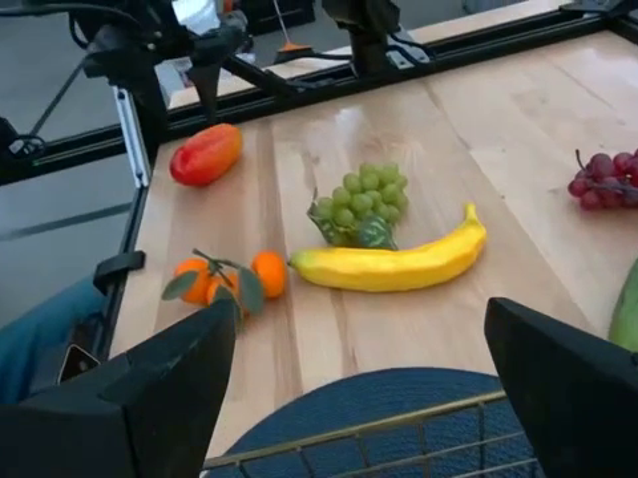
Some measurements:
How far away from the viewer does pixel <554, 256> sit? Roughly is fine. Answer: around 15 inches
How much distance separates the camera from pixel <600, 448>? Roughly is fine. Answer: around 3 inches
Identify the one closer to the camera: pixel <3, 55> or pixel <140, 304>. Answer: pixel <140, 304>
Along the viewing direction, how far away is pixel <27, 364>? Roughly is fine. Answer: around 25 inches
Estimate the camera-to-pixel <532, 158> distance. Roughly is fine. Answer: around 19 inches
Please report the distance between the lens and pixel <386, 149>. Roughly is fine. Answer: around 22 inches
